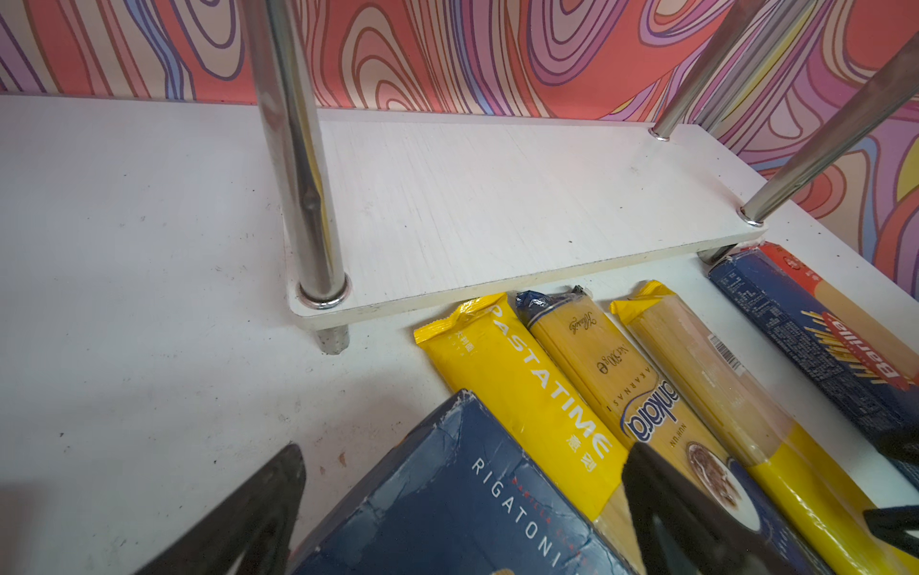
| TCP approach distance the rigatoni box at (447,498) | 0.029 m |
| the rigatoni box at (447,498) offset from gripper (L/R) | left 0.006 m |
